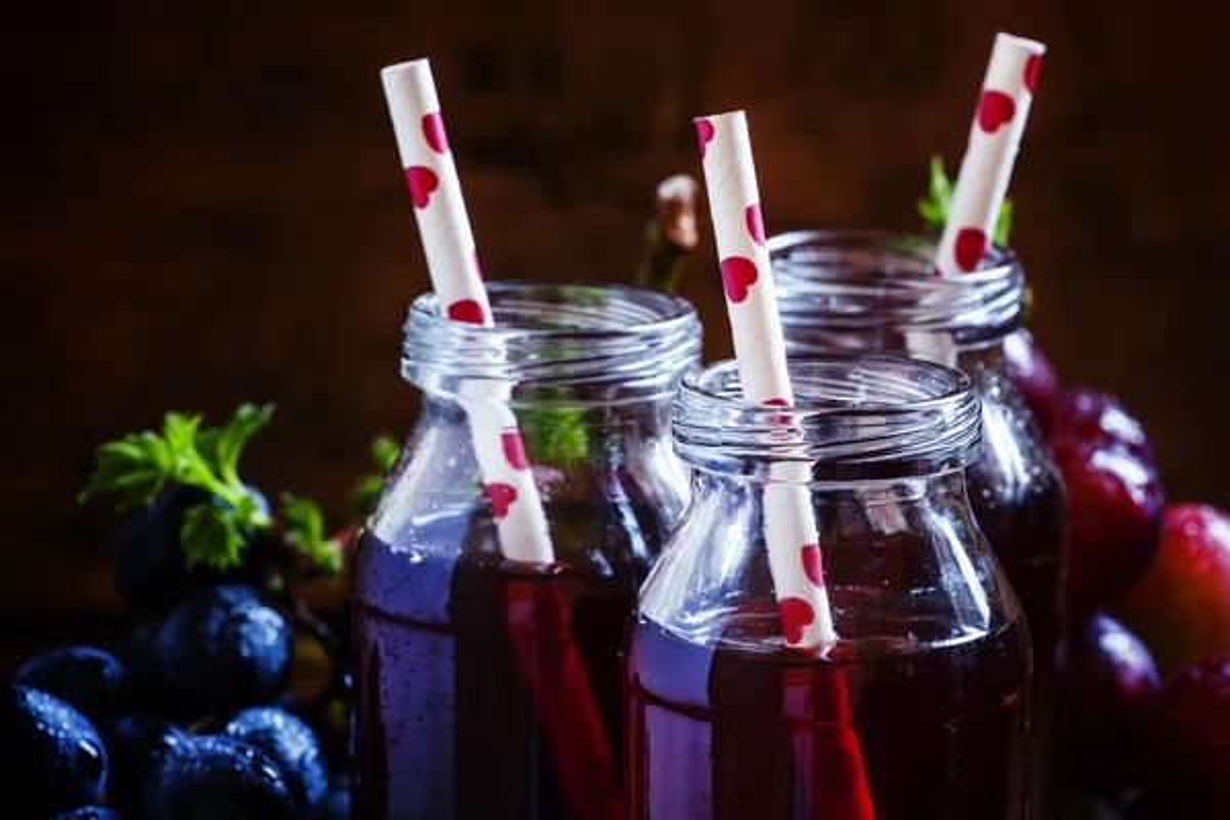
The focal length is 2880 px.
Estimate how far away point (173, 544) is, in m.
0.468
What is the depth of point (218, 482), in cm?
47.1
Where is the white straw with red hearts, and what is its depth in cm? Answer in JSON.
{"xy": [765, 378], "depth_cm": 37.9}
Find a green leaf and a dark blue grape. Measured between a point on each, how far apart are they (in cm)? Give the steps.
Green leaf: at (132, 470), depth ≈ 47.0 cm
Dark blue grape: at (167, 558), depth ≈ 46.8 cm
Difference across the image ≈ 1.5 cm
Depth difference = 47.0 - 46.8 = 0.2 cm
Total distance = √(difference across the image² + depth difference²) = √(1.5² + 0.2²) = 1.5 cm
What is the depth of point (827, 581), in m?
0.382
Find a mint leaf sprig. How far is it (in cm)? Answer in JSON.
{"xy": [218, 480], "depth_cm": 47.4}
